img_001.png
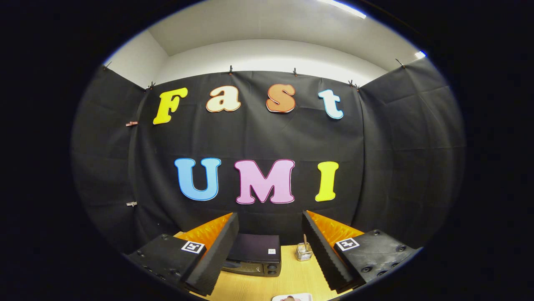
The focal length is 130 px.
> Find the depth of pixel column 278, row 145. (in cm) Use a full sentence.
From the lens, pixel column 278, row 145 is about 80.2 cm away.
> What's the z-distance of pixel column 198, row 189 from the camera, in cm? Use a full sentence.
Pixel column 198, row 189 appears at a camera distance of 73.7 cm.
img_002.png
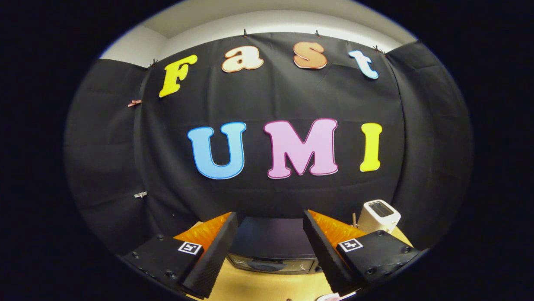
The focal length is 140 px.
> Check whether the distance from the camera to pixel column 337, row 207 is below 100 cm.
Yes
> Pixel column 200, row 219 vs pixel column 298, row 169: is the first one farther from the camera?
Yes
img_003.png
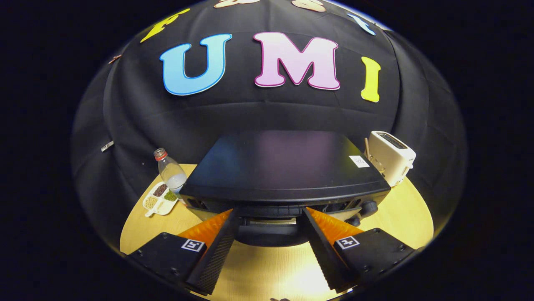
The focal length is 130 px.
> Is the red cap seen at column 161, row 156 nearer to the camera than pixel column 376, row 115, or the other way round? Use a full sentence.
Of the two, pixel column 376, row 115 and the red cap seen at column 161, row 156, the one nearest the camera is the red cap seen at column 161, row 156.
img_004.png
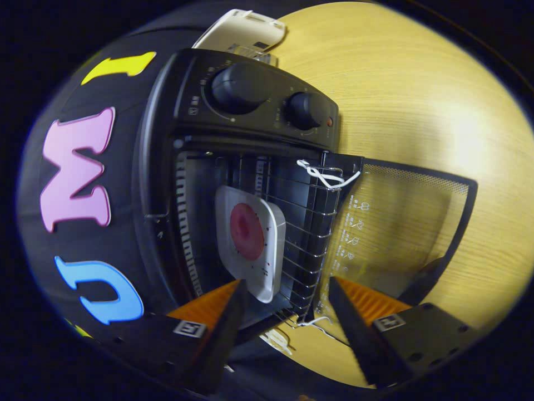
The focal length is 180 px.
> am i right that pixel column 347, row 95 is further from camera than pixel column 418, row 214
Yes
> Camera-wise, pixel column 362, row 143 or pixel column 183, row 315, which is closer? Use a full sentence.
Pixel column 362, row 143 and pixel column 183, row 315 differ in depth, and the closer of them is pixel column 183, row 315.
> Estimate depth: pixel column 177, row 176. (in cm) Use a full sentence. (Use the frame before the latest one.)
Along the camera's viewing axis, pixel column 177, row 176 is 29.0 cm out.
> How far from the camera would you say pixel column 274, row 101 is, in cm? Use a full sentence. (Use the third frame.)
The z-distance from the camera to pixel column 274, row 101 is 53.3 cm.
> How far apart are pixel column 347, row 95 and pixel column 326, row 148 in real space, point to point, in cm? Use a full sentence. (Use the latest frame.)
A string stretched from pixel column 347, row 95 to pixel column 326, row 148 would measure 10.2 cm.
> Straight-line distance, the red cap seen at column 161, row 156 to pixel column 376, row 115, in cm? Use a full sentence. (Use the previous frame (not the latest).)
The red cap seen at column 161, row 156 and pixel column 376, row 115 sit about 99.1 cm from each other.
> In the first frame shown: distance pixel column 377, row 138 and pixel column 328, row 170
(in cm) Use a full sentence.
Between pixel column 377, row 138 and pixel column 328, row 170, the distance is 55.8 cm.
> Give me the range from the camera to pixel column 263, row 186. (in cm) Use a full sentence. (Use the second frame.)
From the lens, pixel column 263, row 186 is about 69.8 cm away.
